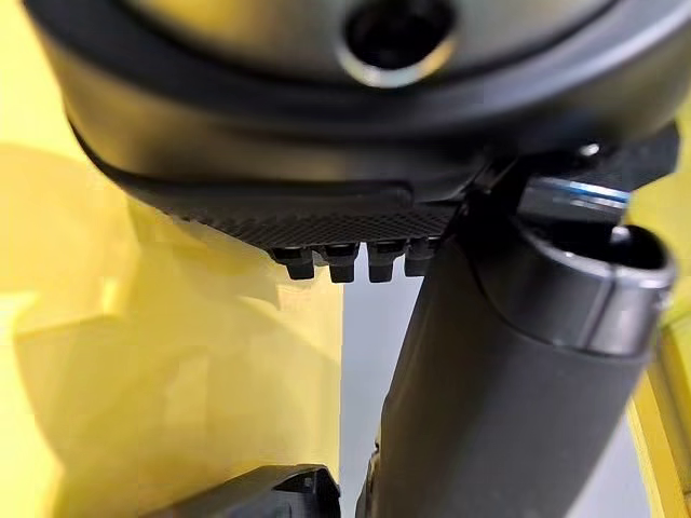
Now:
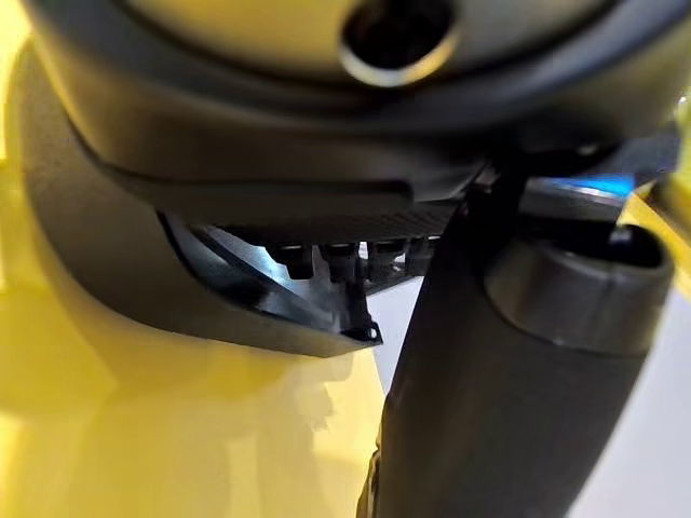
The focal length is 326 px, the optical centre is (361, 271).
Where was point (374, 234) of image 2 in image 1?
on the gripper
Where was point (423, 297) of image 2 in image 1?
on the gripper
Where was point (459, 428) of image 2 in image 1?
on the gripper
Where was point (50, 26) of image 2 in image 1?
on the gripper
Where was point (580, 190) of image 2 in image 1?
moved
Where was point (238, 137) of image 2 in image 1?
on the gripper
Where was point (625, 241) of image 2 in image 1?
on the gripper
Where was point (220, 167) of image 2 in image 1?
on the gripper
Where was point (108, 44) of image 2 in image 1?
on the gripper
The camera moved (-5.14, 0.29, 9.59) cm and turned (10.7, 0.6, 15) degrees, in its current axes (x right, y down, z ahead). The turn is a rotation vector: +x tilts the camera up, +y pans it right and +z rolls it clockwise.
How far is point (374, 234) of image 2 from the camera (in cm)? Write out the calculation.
Match in image 1: it moves with the camera, so can't triangulate
Depth ~ 8.7 cm
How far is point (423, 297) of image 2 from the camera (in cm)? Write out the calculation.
Match in image 1: it moves with the camera, so can't triangulate
Depth ~ 6.8 cm
